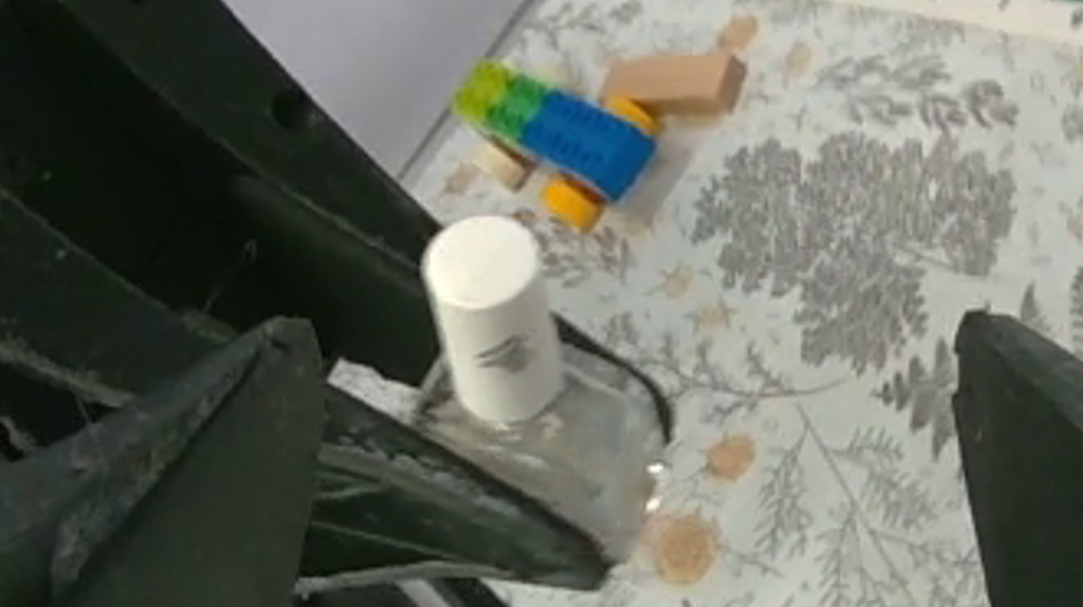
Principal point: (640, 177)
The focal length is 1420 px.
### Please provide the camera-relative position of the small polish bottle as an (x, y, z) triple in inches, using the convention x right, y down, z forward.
(-0.6, 1.4, 8.3)

